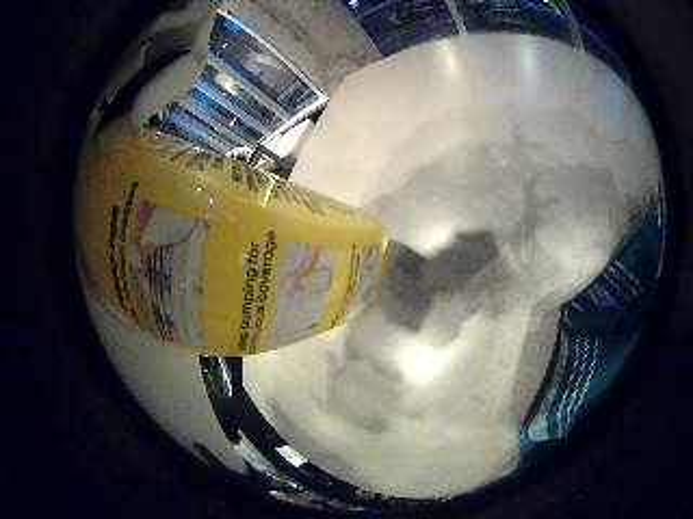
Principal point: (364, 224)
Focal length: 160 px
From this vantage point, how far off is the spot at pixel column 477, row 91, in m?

approx. 0.147 m

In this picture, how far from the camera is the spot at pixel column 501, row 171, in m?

approx. 0.110 m

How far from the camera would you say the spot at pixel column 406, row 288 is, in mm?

approx. 125 mm

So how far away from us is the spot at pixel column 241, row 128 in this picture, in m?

approx. 2.782 m

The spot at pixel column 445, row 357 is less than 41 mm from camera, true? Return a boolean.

false

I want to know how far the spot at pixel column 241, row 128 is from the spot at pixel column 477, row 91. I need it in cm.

approx. 442.5 cm

